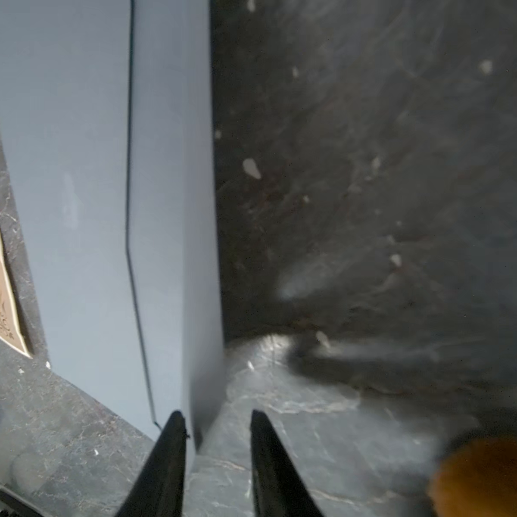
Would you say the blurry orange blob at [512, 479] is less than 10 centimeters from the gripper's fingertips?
yes
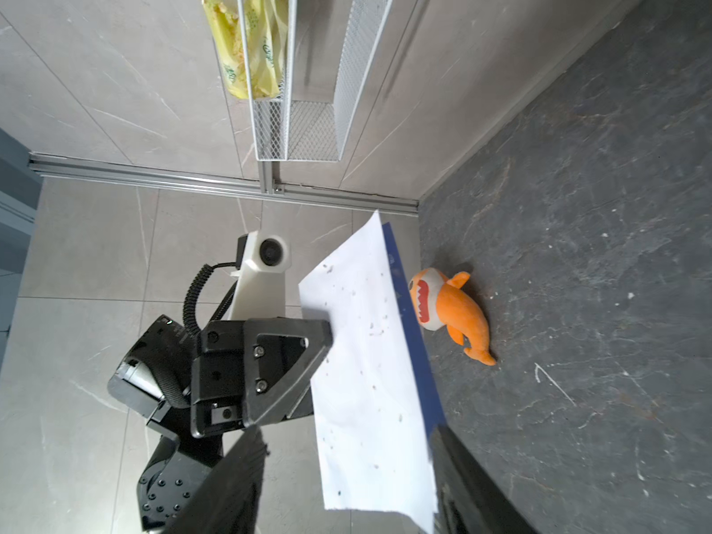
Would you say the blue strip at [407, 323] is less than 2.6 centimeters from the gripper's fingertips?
no
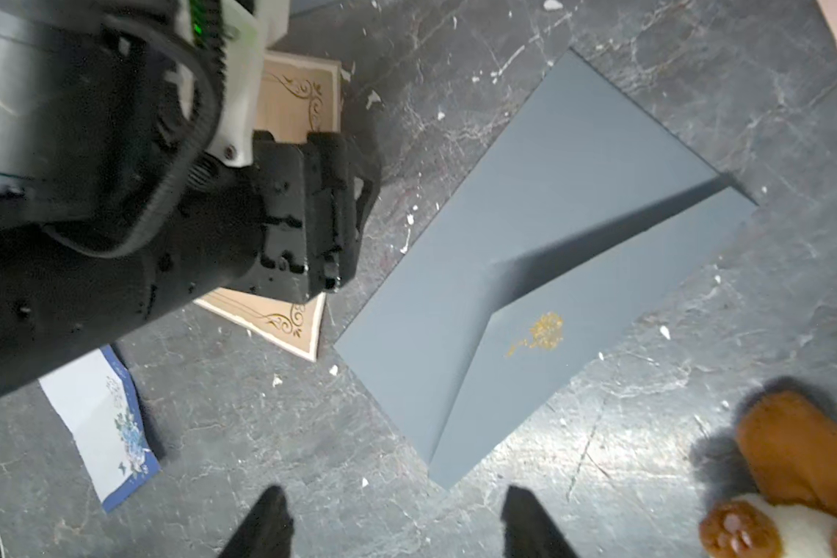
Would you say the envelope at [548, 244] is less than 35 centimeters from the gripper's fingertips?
yes
